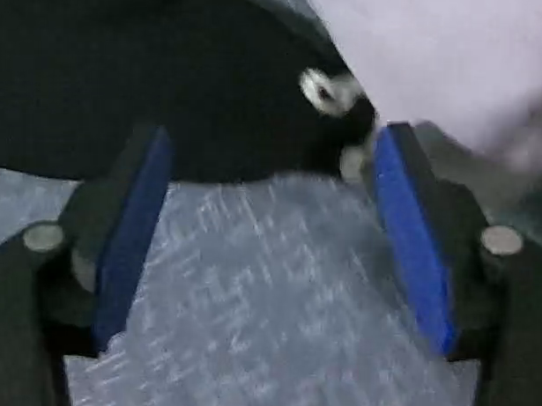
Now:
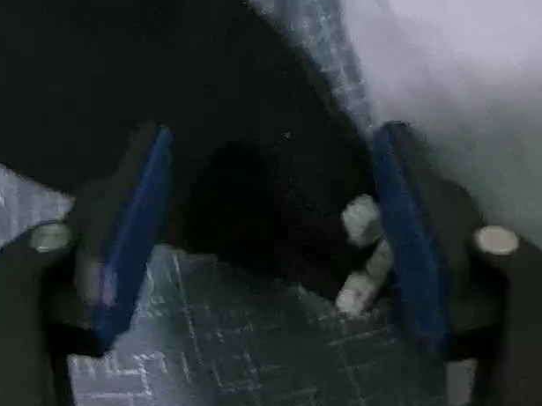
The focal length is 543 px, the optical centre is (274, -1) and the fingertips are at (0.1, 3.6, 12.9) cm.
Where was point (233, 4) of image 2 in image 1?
[229, 1]
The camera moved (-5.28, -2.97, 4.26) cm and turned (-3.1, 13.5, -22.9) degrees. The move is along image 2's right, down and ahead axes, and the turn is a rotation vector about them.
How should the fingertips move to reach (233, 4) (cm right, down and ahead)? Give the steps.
Match in image 1: (229, 1)
Lens distortion: small
With the camera's turn undone = (229, 1) rotated by (3.1, -13.5, 22.9) degrees = (107, -73)
Parallax in x = 107 - 233 = -126 px
Pixels from centre = 107 - 274 = -167 px
Depth = (focal length · move right - pixels from centre · move ahead) / parallax = (543 · (-5.28) - (-167) · 4.26) / (-126) = (-2867.04 - (-711.42)) / (-126) = -2155.62 / (-126) = 17.1 cm
Right of the camera = (x - centre x) · depth / focal length = (233 - 274) · 17.1 / 543 = -1.3 cm
Down from the camera = (y - centre y) · depth / focal length = (4 - (-1)) · 17.1 / 543 = 0.2 cm
Offset = (right, down, depth) - fingertips = (-1.3, 0.2, 17.1) - (0.1, 3.6, 12.9) = (-1.4, -3.4, 4.2) cm
Would the fingertips close on that exact spot? no
